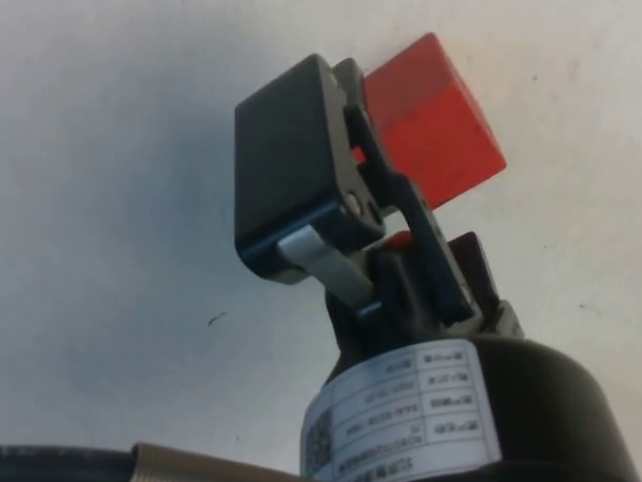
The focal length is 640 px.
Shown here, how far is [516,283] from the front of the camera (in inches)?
15.12

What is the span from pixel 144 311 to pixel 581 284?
26.3 cm

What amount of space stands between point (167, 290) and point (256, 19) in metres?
0.169

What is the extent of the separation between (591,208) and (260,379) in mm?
232

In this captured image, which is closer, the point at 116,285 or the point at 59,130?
the point at 59,130

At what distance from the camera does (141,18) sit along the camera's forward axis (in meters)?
0.277

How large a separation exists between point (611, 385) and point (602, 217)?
15.5cm

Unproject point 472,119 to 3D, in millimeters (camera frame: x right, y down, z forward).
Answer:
(60, -48, 256)

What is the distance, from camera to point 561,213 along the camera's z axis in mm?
353

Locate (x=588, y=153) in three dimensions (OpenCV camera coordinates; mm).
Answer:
(136, -44, 329)

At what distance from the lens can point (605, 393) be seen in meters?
0.455

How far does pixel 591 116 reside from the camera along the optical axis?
0.316 metres

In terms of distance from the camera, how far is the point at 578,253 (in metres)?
0.371

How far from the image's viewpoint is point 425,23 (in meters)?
0.284

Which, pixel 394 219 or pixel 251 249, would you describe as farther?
pixel 394 219

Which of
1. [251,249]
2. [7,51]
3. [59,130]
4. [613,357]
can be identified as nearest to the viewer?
[251,249]

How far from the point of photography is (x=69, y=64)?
0.288 m

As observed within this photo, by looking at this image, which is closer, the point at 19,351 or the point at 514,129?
the point at 514,129

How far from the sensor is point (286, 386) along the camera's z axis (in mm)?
436

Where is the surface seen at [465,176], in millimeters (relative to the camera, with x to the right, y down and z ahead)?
(61, -27, 272)

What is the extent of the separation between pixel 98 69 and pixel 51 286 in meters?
0.141

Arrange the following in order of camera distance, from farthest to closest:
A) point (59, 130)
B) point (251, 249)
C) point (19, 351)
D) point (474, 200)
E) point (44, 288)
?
point (19, 351), point (44, 288), point (474, 200), point (59, 130), point (251, 249)

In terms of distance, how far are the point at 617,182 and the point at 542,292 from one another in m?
0.082
